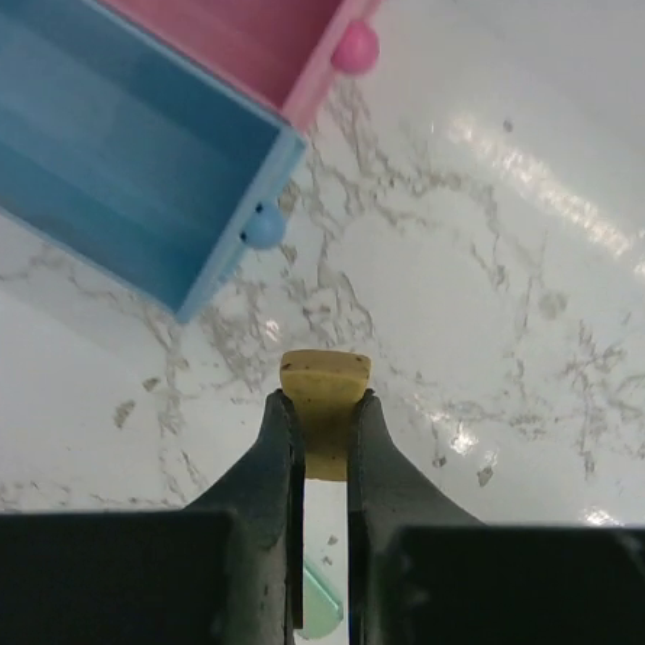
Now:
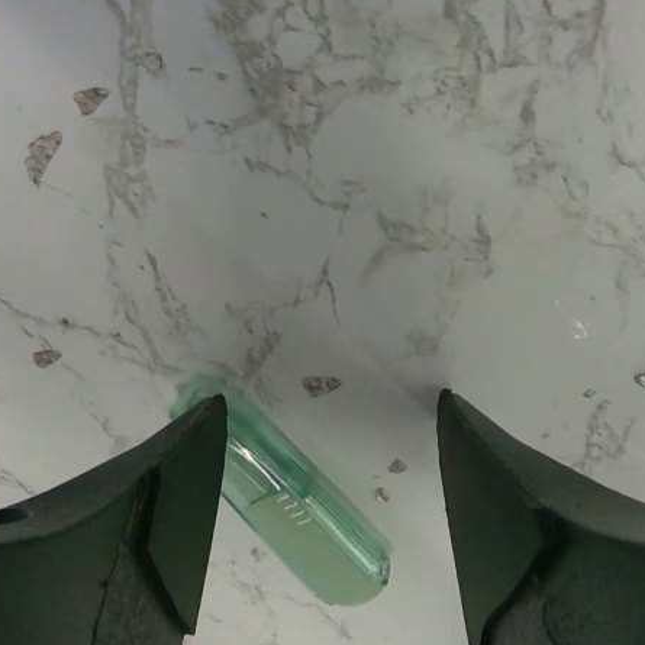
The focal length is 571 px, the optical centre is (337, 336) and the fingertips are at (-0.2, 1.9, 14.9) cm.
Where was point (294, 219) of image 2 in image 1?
[258, 422]
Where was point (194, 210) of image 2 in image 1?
[207, 426]
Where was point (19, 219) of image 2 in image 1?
[108, 448]
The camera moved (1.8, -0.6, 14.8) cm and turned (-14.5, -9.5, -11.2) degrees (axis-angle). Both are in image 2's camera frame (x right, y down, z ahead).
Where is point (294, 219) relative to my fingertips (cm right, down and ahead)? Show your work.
Same point in image 1: (258, 422)
Lens distortion: small
With the camera's turn undone = (258, 422) rotated by (14.5, 9.5, 11.2) degrees = (352, 270)
Parallax in x = 352 − 294 = 58 px
Pixels from centre = 352 − 337 = 15 px
Depth = (focal length × move right − pixels from centre × move ahead) / parallax = (571 × 1.8 − 15 × 14.8) / 58 = (1027.8 − 222) / 58 = 805.8 / 58 = 13.9 cm
Right of the camera = (x − centre x) × depth / focal length = (294 − 337) × 13.9 / 571 = -1.0 cm
Down from the camera = (y − centre y) × depth / focal length = (219 − 336) × 13.9 / 571 = -2.8 cm
From the fingertips = (right, down, depth) − fingertips = (-1.0, -2.8, 13.9) − (-0.2, 1.9, 14.9) = (-0.8, -4.7, -1.0) cm
Between the fingers? no
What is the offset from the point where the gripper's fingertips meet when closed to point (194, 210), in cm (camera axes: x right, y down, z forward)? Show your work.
Same point in image 1: (207, 426)
Lens distortion: small
With the camera's turn undone = (207, 426) rotated by (14.5, 9.5, 11.2) degrees = (303, 264)
Parallax in x = 303 − 194 = 109 px
Pixels from centre = 303 − 337 = -34 px
Depth = (focal length × move right − pixels from centre × move ahead) / parallax = (571 × 1.8 − (-34) × 14.8) / 109 = (1027.8 − (-503.2)) / 109 = 1531 / 109 = 14.0 cm
Right of the camera = (x − centre x) × depth / focal length = (194 − 337) × 14.0 / 571 = -3.5 cm
Down from the camera = (y − centre y) × depth / focal length = (210 − 336) × 14.0 / 571 = -3.1 cm
From the fingertips = (right, down, depth) − fingertips = (-3.5, -3.1, 14.0) − (-0.2, 1.9, 14.9) = (-3.3, -5.0, -0.9) cm
Between the fingers? no
